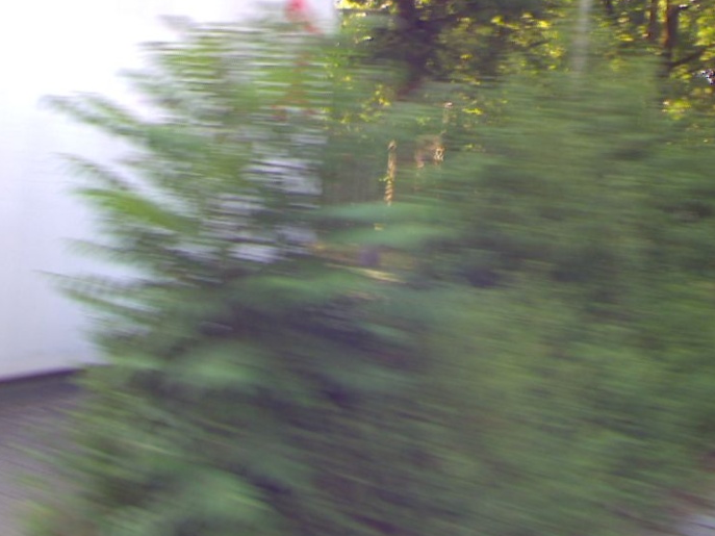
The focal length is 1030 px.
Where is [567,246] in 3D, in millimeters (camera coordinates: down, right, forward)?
(-113, 1059, 5278)

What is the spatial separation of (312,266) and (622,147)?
2944mm

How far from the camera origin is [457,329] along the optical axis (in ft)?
13.1

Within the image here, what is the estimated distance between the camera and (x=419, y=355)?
3.90 meters

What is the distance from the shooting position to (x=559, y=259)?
5.35 m

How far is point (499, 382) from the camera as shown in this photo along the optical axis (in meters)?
4.29

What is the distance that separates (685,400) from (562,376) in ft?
4.86

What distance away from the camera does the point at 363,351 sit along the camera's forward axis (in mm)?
4180

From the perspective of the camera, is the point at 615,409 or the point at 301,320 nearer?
the point at 301,320

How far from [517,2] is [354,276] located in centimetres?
1491

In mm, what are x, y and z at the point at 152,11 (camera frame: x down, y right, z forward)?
(-1558, -1296, 6351)

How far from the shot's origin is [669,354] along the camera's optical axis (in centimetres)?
601

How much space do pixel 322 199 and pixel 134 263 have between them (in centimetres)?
71

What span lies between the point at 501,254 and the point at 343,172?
2353mm

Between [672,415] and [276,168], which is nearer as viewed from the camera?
[276,168]

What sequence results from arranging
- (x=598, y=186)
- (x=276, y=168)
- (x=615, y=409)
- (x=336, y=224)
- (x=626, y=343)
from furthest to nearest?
(x=598, y=186) > (x=626, y=343) > (x=615, y=409) > (x=276, y=168) > (x=336, y=224)

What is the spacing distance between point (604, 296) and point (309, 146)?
2787 mm

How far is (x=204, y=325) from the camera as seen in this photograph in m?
3.54

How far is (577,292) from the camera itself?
18.6 feet

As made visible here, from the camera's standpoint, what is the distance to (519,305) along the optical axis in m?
5.46

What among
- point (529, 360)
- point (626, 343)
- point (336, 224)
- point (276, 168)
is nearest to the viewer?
point (336, 224)

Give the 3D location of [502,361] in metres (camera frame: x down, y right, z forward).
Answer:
(0.39, 0.62, 4.52)

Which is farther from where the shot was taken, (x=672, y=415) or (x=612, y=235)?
(x=612, y=235)
